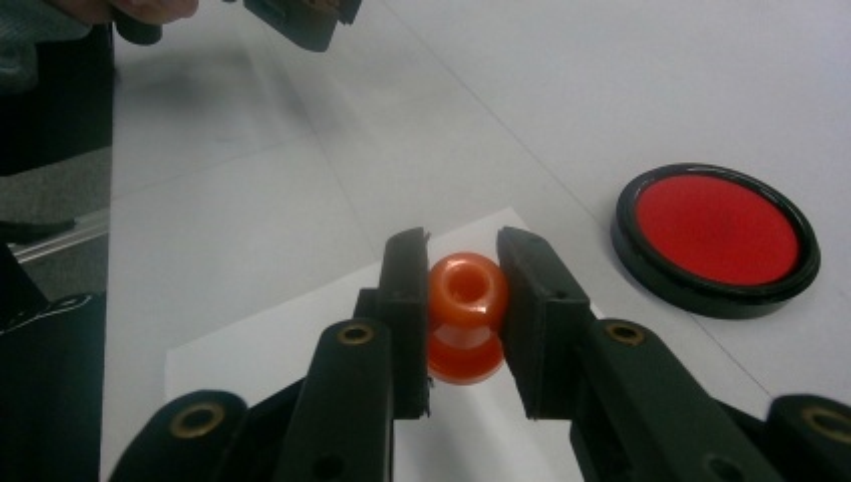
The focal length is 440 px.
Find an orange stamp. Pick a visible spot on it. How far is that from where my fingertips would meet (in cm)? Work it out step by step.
Where the fingertips would meet: pixel (459, 265), depth ≈ 11.2 cm
Orange stamp: pixel (464, 314), depth ≈ 8.6 cm
Forward = object depth - fingertip depth = 8.6 - 11.2 = -2.6 cm
Right of the fingertips ≈ -0.1 cm
Down from the fingertips ≈ 0.8 cm
Total distance = √(forward² + right² + down²) = √((-2.6)² + (-0.1)² + 0.8²) = 2.7 cm
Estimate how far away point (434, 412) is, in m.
0.140
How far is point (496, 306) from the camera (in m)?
0.086
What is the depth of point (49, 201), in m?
1.257
